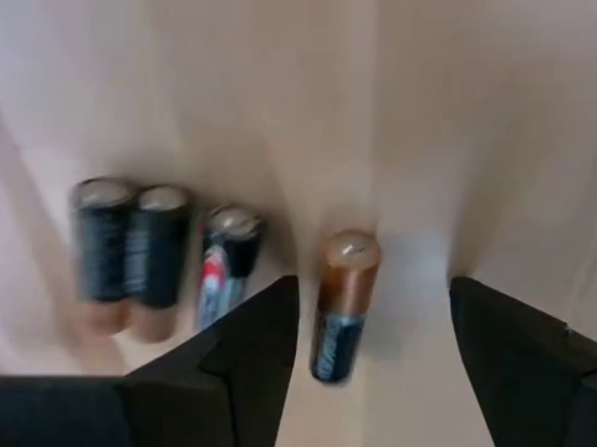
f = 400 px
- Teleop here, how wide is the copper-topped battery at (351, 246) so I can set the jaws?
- Probably around 0.013 meters.
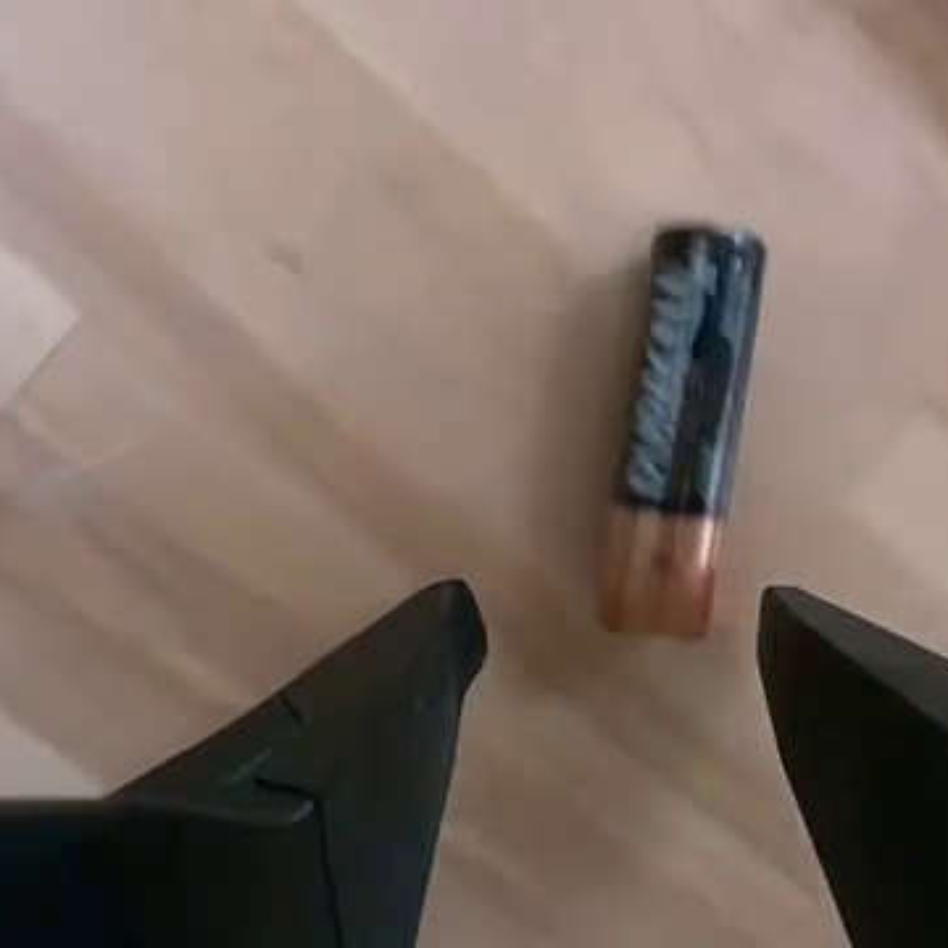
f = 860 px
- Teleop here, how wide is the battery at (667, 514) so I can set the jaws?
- Probably around 0.012 meters.
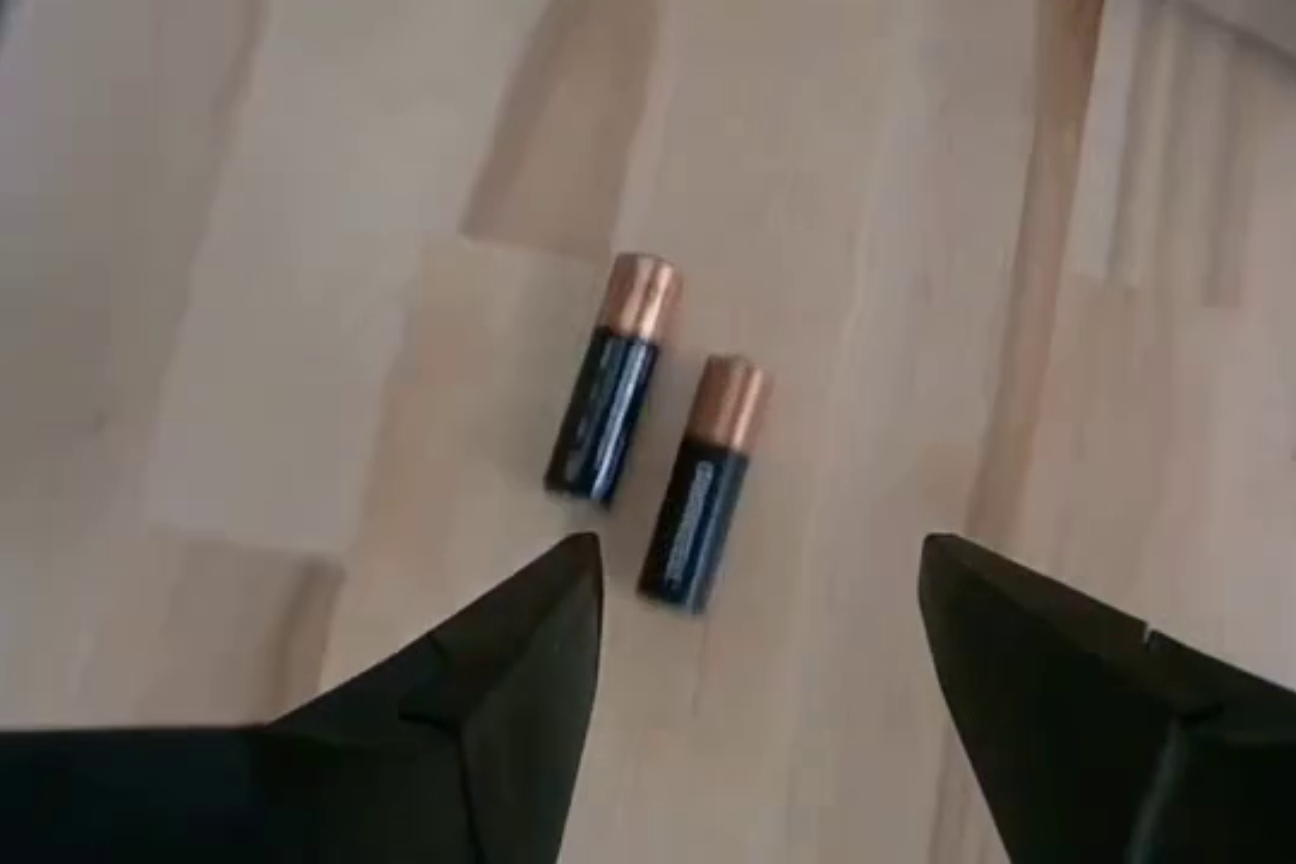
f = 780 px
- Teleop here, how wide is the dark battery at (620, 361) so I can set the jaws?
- Probably around 0.013 meters.
